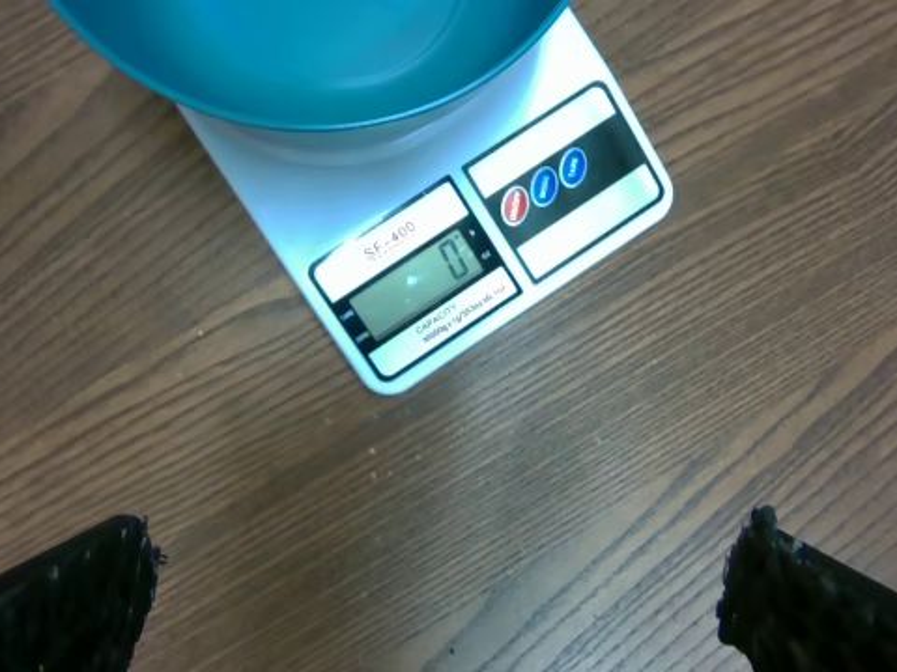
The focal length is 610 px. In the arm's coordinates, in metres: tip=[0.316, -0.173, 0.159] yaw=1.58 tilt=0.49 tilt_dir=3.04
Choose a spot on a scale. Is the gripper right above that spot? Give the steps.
Scale: pixel (570, 178)
Going straight down, the gripper lands at: (423, 426)
Error right in the image ≈ 0.058 m
Error up in the image ≈ 0.103 m
Image right, in the arm's axes = (cos(yaw), sin(yaw)) = (cos(1.58), sin(1.58)) = (-0.009, 1.000)
Image up, in the arm's axes = (-sin(yaw), cos(yaw)) = (-1.000, -0.009)
Move = error right × image right + error up × image up = 0.058 × (-0.009, 1.000) + 0.103 × (-1.000, -0.009) = (-0.104, 0.057) m
Goal = tip + move = (0.316, -0.173) + (-0.104, 0.057) = (0.212, -0.116) m
Length of the move = √((-0.104)² + 0.057²) = 0.119 m
Lined up (within 0.02 m)? 0.119 ≥ 0.02, so no
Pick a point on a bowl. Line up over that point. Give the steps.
Bowl: pixel (309, 55)
Going straight down, the gripper lands at: (423, 426)
Error right in the image ≈ -0.047 m
Error up in the image ≈ 0.144 m
Image right, in the arm's axes = (cos(yaw), sin(yaw)) = (cos(1.58), sin(1.58)) = (-0.009, 1.000)
Image up, in the arm's axes = (-sin(yaw), cos(yaw)) = (-1.000, -0.009)
Move = error right × image right + error up × image up = -0.047 × (-0.009, 1.000) + 0.144 × (-1.000, -0.009) = (-0.144, -0.048) m
Goal = tip + move = (0.316, -0.173) + (-0.144, -0.048) = (0.172, -0.221) m
Length of the move = √((-0.144)² + (-0.048)²) = 0.152 m
Lined up already (within 0.02 m)? 0.152 ≥ 0.02, so no
